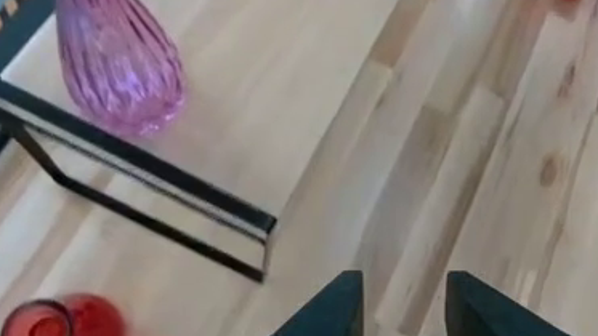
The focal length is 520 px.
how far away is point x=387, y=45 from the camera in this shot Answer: Approx. 56.7 centimeters.
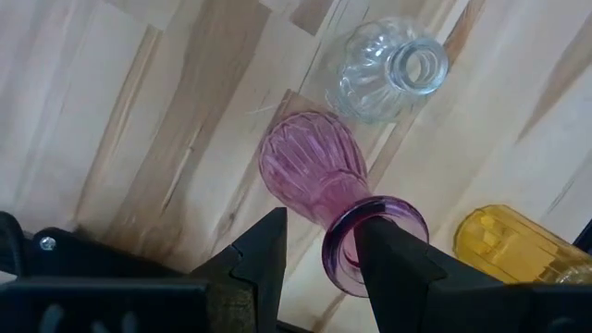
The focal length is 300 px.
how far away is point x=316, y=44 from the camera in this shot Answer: Approx. 20.9 centimeters.
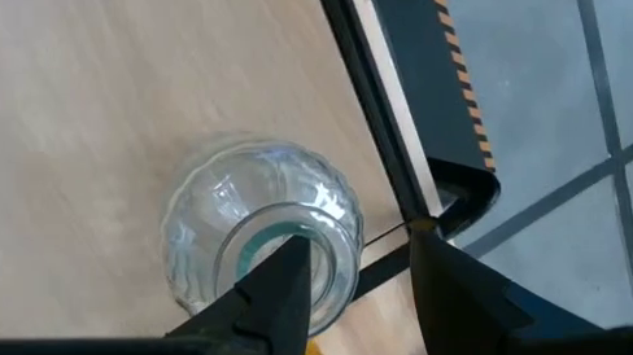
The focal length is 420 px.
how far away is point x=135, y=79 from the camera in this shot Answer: Approx. 16.9 centimeters.
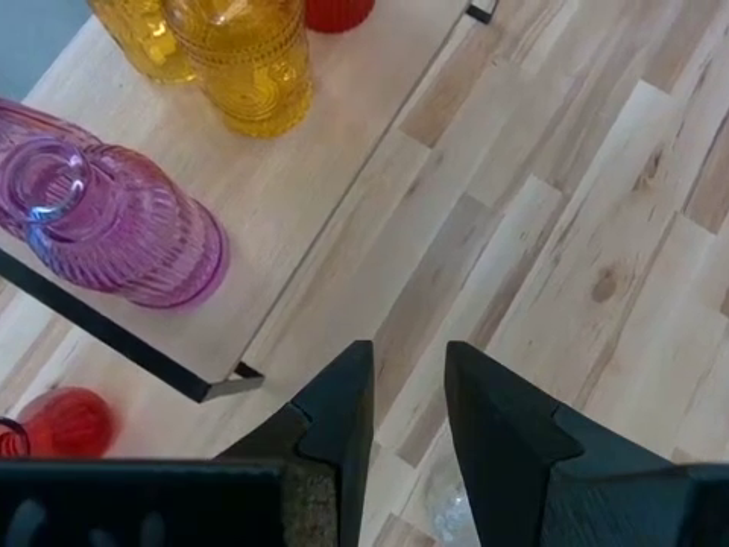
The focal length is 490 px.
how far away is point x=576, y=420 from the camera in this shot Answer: Approx. 6.8 centimeters.
